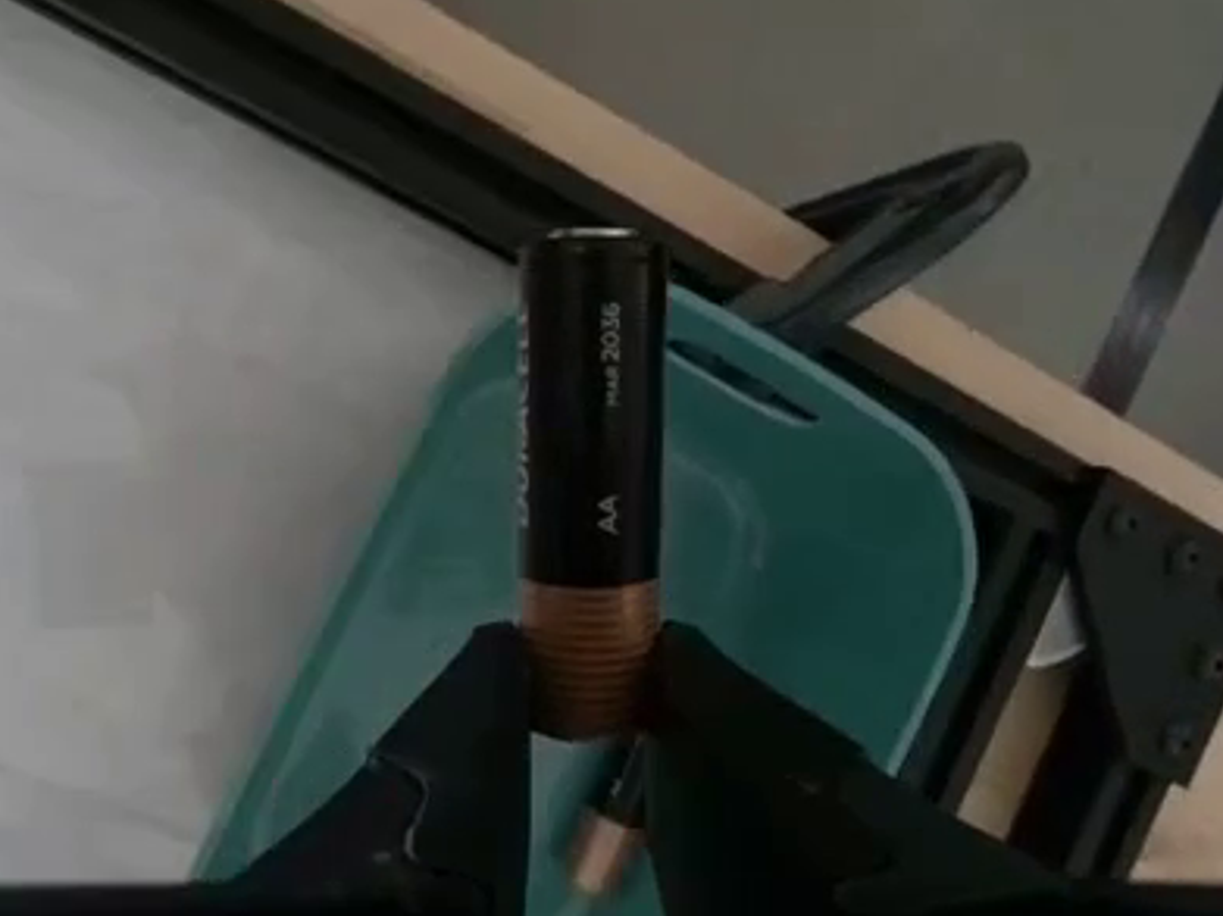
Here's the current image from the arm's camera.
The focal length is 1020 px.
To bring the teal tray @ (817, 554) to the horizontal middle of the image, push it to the left.
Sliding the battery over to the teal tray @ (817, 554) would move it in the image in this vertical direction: down.
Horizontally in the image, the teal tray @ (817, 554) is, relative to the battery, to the right.
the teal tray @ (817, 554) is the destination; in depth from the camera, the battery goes farther
